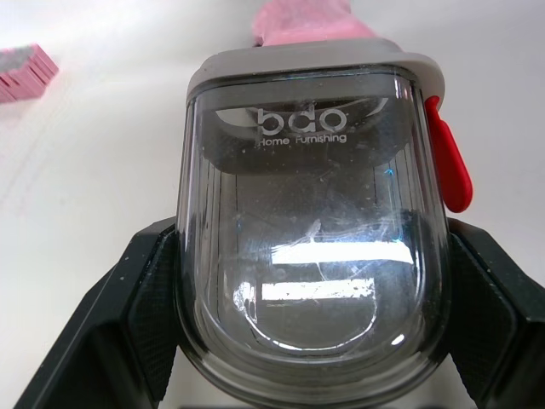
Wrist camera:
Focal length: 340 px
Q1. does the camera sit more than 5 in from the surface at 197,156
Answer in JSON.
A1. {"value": false}

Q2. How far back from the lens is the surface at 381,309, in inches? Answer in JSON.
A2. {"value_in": 2.8}

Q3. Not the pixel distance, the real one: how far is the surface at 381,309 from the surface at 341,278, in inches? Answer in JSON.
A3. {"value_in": 0.4}

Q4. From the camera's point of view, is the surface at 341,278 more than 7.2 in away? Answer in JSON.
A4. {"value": false}

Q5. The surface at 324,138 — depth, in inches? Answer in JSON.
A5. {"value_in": 3.4}

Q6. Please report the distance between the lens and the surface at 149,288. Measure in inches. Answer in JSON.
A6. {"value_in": 2.7}

